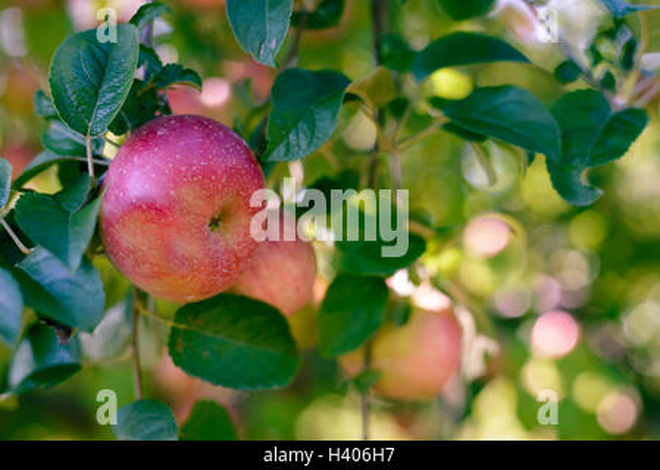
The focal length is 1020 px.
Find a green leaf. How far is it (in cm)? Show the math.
Position in the image: (234, 342)
Opposite edges: (172, 328), (297, 359)
Size in the image = sqrt((297 - 172)**2 + (359 - 328)**2) = 129 px
Physical size ~ 5.9 cm
Depth = focal length * physical size / size in the image = 1020 * 5.9 / 129 = 46.7 cm
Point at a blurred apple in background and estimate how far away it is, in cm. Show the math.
Position in the image: (413, 356)
Opposite edges: (350, 375), (460, 334)
Size in the image = sqrt((460 - 350)**2 + (375 - 334)**2) = 117 px
Physical size ~ 6.7 cm
Depth = focal length * physical size / size in the image = 1020 * 6.7 / 117 = 58.4 cm
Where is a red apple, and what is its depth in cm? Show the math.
Position in the image: (181, 207)
Opposite edges: (172, 300), (190, 116)
Size in the image = sqrt((190 - 172)**2 + (300 - 116)**2) = 185 px
Physical size ~ 7.7 cm
Depth = focal length * physical size / size in the image = 1020 * 7.7 / 185 = 42.5 cm
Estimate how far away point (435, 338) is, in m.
0.58
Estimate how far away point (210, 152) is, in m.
0.43
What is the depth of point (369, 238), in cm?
47.5
